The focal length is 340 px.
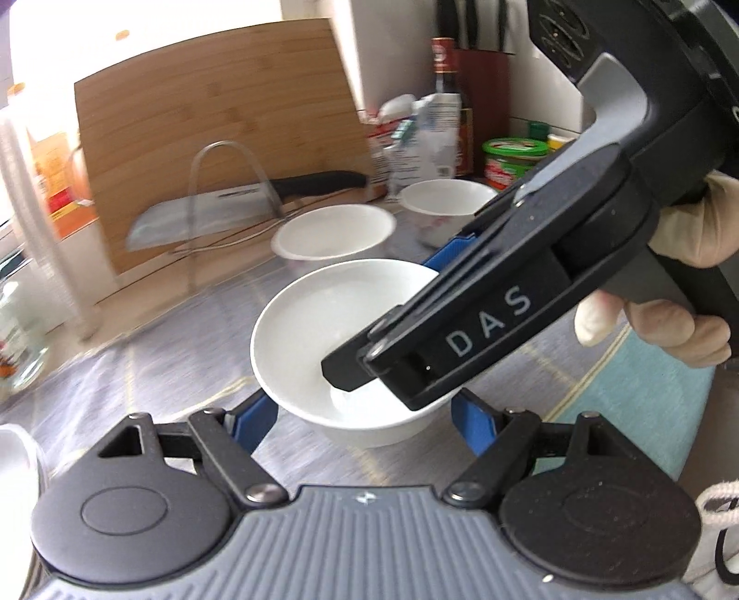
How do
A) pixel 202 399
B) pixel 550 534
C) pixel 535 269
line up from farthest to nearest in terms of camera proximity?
pixel 202 399 > pixel 535 269 > pixel 550 534

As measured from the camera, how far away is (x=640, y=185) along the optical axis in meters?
0.056

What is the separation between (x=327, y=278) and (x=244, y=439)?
0.112 metres

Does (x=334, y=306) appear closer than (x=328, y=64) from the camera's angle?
Yes

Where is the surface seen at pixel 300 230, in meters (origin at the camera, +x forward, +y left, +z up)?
(0.345, 0.066, 0.082)

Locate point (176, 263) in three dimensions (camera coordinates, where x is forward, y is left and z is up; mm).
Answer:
(434, 268, 65)

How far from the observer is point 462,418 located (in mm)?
130

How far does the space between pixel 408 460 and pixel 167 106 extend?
1.391 feet

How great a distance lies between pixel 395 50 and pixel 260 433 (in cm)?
59.1

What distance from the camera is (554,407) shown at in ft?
0.668

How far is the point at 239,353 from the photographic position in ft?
0.914

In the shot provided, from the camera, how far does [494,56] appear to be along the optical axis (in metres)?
0.421

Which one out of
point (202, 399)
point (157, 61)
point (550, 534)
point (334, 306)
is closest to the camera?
point (550, 534)

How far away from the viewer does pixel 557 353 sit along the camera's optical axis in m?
0.240

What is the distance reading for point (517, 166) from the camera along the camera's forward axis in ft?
1.405

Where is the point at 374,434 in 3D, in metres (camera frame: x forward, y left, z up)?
(0.129, -0.004, -0.049)

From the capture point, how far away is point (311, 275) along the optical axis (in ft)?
0.638

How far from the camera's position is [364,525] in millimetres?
50

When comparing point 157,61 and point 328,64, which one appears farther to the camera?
point 328,64

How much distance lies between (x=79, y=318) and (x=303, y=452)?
337 millimetres

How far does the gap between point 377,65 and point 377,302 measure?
18.41 inches

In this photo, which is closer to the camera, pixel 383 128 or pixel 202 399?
pixel 202 399

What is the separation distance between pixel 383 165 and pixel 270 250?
21.2cm
